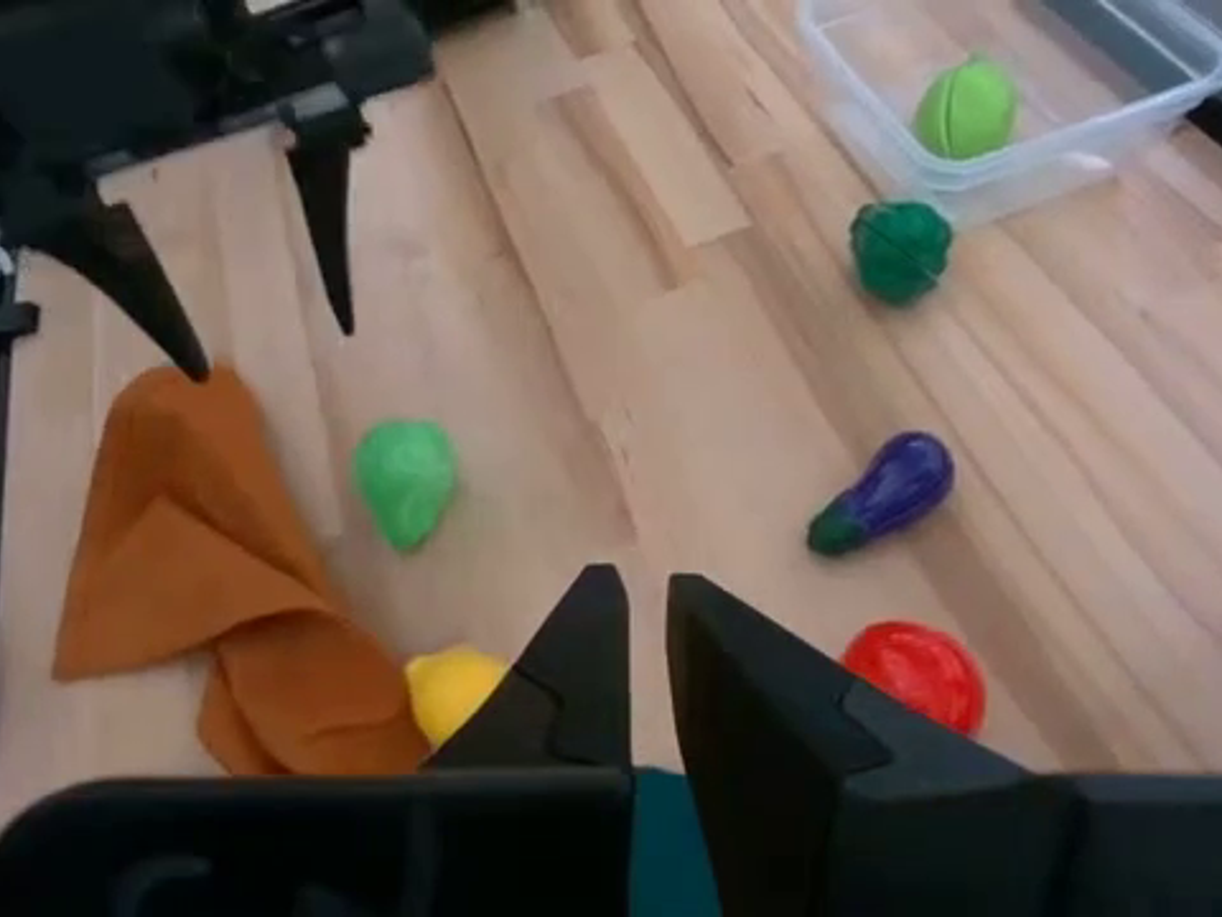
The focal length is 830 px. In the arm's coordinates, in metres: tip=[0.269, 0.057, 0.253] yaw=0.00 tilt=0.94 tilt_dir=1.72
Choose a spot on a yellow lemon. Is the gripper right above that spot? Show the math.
Yellow lemon: pixel (454, 676)
Going straight down, the gripper lands at: (720, 863)
Gap right in the image ≈ -0.099 m
Gap up in the image ≈ 0.068 m
Image right, in the arm's axes = (cos(yaw), sin(yaw)) = (cos(0.00), sin(0.00)) = (1.000, 0.000)
Image up, in the arm's axes = (-sin(yaw), cos(yaw)) = (0.000, 1.000)
Move = gap right × image right + gap up × image up = -0.099 × (1.000, 0.000) + 0.068 × (0.000, 1.000) = (-0.099, 0.068) m
Goal = tip + move = (0.269, 0.057) + (-0.099, 0.068) = (0.170, 0.125) m
Length of the move = √((-0.099)² + 0.068²) = 0.120 m
Lined up (within 0.02 m)? 0.120 ≥ 0.02, so no
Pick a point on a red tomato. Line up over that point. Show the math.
Red tomato: pixel (907, 658)
Going straight down, the gripper lands at: (720, 863)
Gap right in the image ≈ 0.080 m
Gap up in the image ≈ 0.065 m
Image right, in the arm's axes = (cos(yaw), sin(yaw)) = (cos(0.00), sin(0.00)) = (1.000, 0.000)
Image up, in the arm's axes = (-sin(yaw), cos(yaw)) = (0.000, 1.000)
Move = gap right × image right + gap up × image up = 0.080 × (1.000, 0.000) + 0.065 × (0.000, 1.000) = (0.080, 0.065) m
Goal = tip + move = (0.269, 0.057) + (0.080, 0.065) = (0.349, 0.122) m
Length of the move = √(0.080² + 0.065²) = 0.103 m
Lined up already (within 0.02 m)? 0.103 ≥ 0.02, so no
